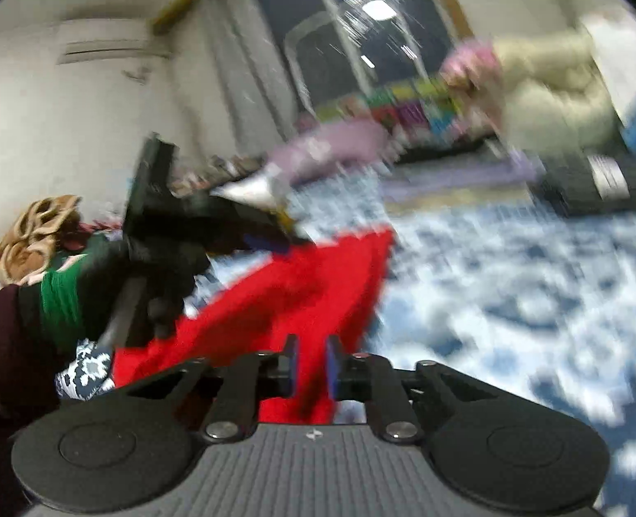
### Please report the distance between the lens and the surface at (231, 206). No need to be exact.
~0.23 meters.

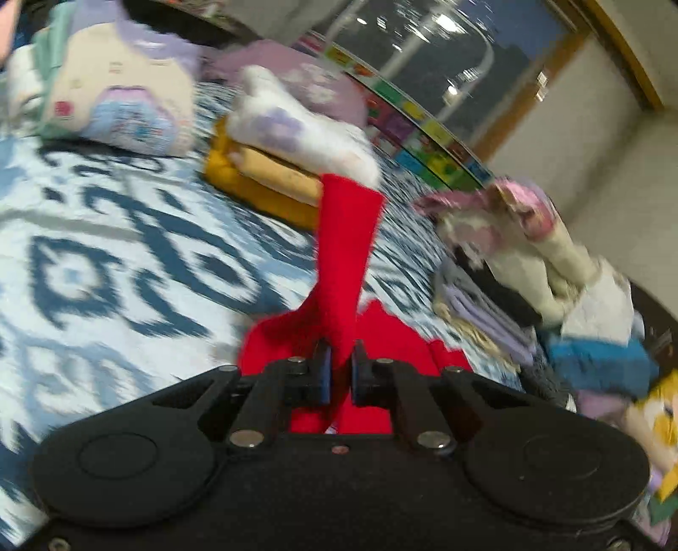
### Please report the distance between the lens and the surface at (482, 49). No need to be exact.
~1.35 meters.

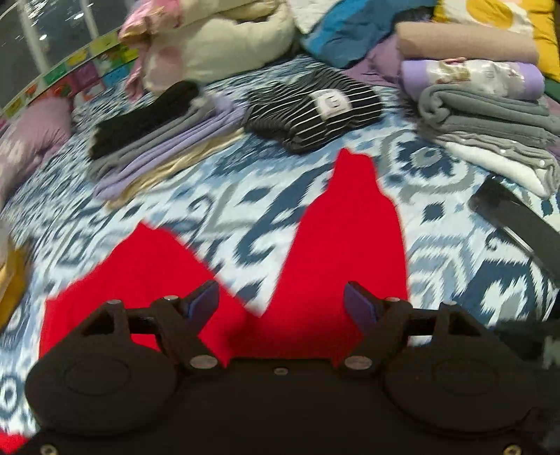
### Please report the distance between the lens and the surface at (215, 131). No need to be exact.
~0.39 meters.

